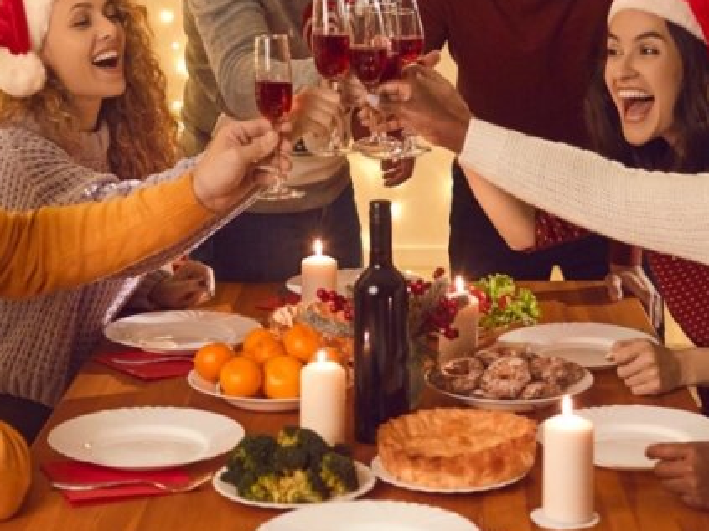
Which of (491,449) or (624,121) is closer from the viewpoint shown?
(491,449)

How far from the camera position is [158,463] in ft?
6.97

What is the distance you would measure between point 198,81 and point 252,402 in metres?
1.47

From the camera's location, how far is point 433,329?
249cm

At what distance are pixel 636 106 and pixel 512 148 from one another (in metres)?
0.39

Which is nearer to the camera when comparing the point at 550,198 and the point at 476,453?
the point at 476,453

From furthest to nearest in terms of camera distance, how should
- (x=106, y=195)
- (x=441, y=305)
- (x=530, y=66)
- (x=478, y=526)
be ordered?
(x=530, y=66), (x=106, y=195), (x=441, y=305), (x=478, y=526)

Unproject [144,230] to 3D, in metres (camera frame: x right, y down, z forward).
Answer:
(-0.30, -0.05, 2.63)

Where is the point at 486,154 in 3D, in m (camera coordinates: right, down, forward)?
(0.19, -0.16, 2.63)

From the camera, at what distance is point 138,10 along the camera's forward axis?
3206 millimetres

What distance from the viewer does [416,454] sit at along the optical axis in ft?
6.73

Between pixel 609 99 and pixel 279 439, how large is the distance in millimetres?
1184

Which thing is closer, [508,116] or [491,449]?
[491,449]

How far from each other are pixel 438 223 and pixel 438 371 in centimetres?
411

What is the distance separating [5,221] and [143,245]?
20cm

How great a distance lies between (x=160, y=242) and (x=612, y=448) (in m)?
0.77

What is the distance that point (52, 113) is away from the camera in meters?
3.06

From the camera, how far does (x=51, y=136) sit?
3.05m

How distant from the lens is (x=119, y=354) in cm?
273

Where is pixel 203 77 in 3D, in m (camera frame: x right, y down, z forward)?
(-0.31, -0.38, 3.75)

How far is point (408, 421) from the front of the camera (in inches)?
85.6

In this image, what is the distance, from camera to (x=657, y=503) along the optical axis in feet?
6.63

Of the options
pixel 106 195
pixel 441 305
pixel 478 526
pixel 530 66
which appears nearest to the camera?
pixel 478 526
